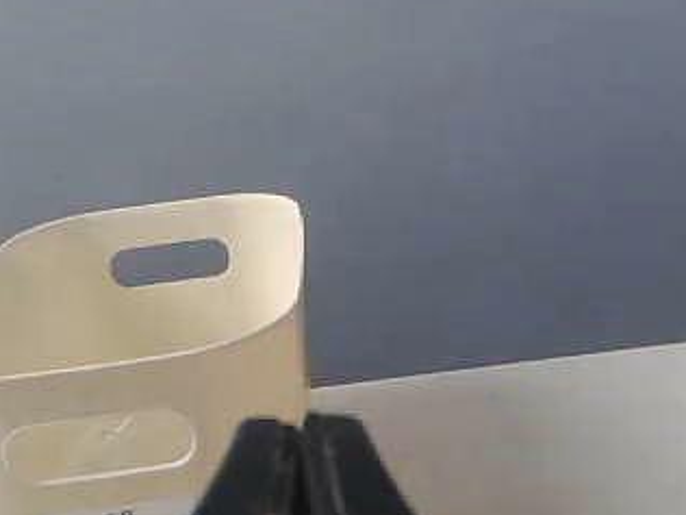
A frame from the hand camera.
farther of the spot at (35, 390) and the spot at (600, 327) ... the spot at (600, 327)
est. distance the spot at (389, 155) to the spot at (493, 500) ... 487 millimeters
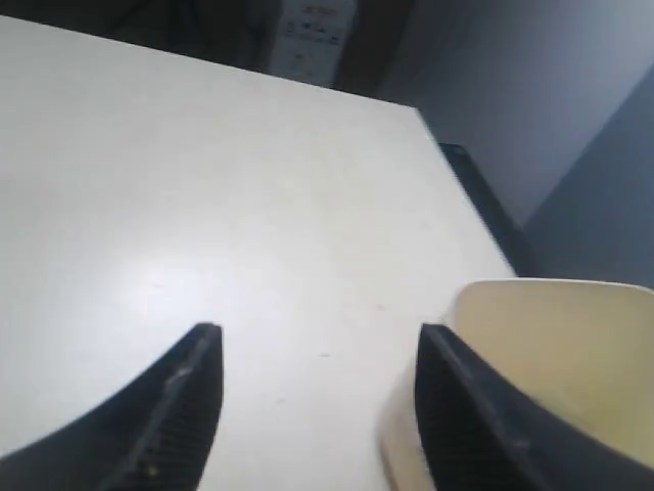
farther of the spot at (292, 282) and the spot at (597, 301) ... the spot at (292, 282)
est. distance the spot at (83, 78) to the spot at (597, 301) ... 592 millimeters
